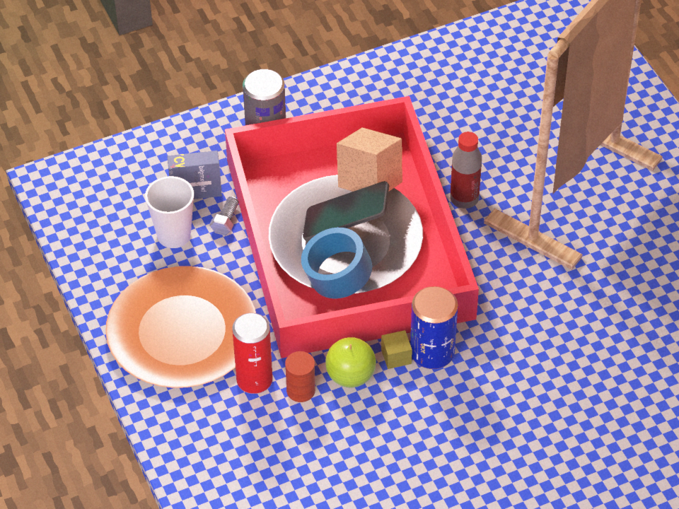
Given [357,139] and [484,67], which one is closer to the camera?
[357,139]

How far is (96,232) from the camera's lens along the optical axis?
3077mm

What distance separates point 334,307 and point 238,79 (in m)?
1.398

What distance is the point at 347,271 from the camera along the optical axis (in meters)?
2.912

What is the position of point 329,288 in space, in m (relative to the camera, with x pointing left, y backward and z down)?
(0.015, -2.930, 0.050)

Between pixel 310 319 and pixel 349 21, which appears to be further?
pixel 349 21

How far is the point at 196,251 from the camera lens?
3.053 m

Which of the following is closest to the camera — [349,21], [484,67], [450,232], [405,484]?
[405,484]

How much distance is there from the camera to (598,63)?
9.444ft

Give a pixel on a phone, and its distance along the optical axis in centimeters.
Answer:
(347, 210), 302.6 centimeters

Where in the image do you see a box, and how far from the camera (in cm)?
(369, 160), 302.0 cm

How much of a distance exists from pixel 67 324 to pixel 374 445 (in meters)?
1.204

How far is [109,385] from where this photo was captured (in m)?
2.897

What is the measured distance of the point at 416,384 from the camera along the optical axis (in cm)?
289.5

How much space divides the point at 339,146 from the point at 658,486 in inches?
28.22

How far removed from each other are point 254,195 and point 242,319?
365mm

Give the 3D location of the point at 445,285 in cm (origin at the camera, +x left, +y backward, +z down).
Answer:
(-16.2, -300.5, 4.7)

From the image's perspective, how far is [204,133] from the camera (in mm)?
3206

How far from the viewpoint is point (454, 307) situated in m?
2.829
